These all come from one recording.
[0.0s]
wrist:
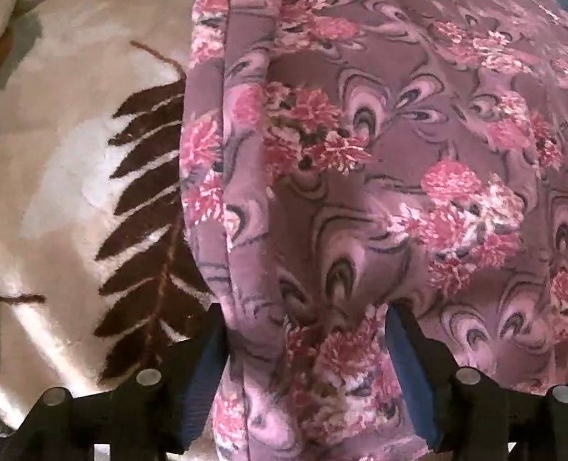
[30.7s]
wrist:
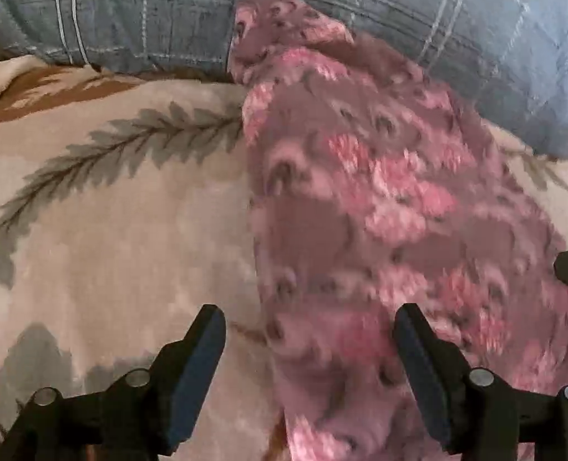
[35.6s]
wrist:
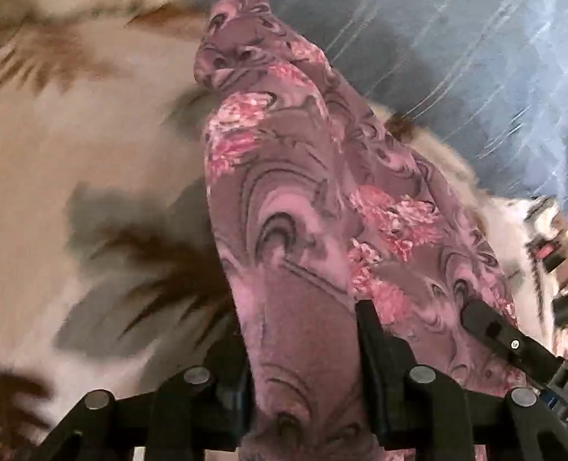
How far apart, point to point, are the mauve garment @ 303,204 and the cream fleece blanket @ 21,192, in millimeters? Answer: ~154 mm
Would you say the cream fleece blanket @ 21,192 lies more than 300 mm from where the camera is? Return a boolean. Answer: false
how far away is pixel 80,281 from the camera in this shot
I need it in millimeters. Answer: ~147 mm
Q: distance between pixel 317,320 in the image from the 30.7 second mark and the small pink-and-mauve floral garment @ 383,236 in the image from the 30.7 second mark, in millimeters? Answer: ~47 mm
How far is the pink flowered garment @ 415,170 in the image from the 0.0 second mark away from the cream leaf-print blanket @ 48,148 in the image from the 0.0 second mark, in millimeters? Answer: ~158 mm
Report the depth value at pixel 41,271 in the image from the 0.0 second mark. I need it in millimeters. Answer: ~109 mm
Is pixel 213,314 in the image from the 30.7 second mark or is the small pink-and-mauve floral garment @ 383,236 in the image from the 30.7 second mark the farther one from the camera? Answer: the small pink-and-mauve floral garment @ 383,236 in the image from the 30.7 second mark
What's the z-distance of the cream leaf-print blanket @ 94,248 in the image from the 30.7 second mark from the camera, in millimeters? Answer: ~146 mm
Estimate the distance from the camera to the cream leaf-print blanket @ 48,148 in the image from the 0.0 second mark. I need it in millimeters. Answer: ~125 mm
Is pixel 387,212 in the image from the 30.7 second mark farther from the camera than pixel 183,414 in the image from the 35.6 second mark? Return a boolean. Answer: true
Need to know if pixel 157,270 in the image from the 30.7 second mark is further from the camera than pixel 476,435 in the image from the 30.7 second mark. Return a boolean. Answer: true
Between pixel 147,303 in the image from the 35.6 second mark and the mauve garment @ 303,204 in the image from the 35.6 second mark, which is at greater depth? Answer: pixel 147,303 in the image from the 35.6 second mark
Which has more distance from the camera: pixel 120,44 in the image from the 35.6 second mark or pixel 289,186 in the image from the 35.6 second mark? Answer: pixel 120,44 in the image from the 35.6 second mark
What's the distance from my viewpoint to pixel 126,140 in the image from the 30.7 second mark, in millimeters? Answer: ~192 mm
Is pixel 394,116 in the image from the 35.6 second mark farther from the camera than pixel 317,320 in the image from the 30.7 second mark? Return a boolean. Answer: true
